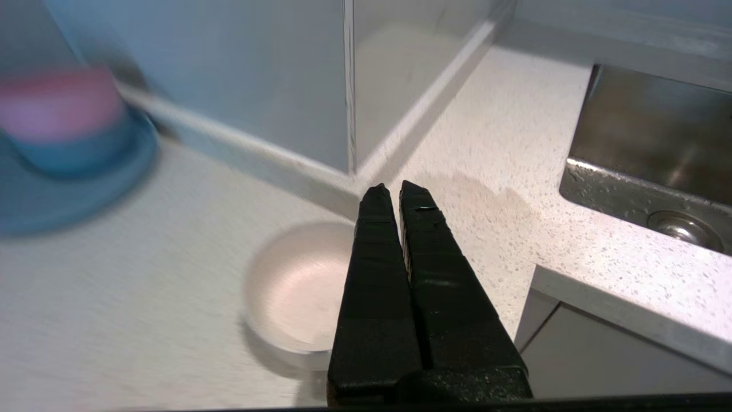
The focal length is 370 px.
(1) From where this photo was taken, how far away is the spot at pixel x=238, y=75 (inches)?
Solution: Approximately 13.9 in.
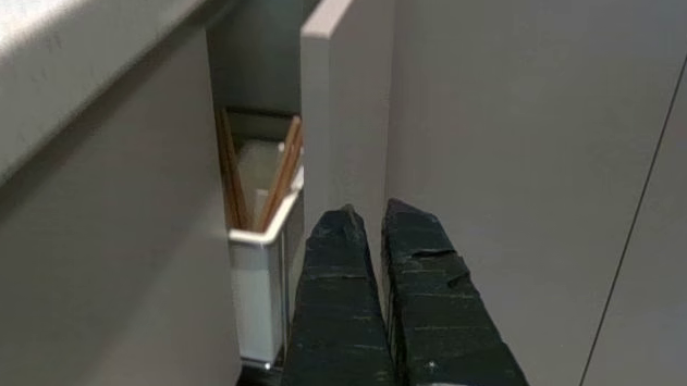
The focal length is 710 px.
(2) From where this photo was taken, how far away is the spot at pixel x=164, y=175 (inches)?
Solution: Approximately 16.3 in.
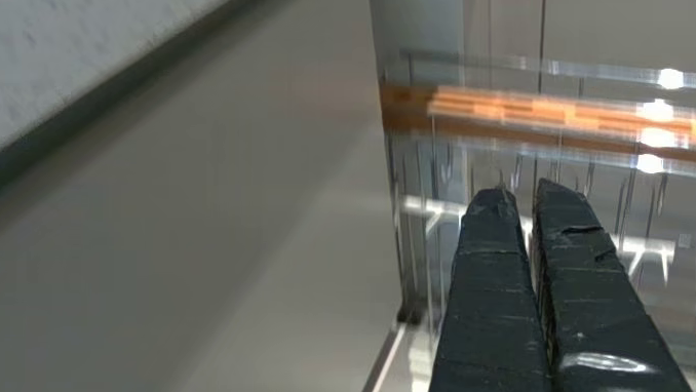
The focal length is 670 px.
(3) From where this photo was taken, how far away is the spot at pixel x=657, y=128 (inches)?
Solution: Approximately 22.9 in.
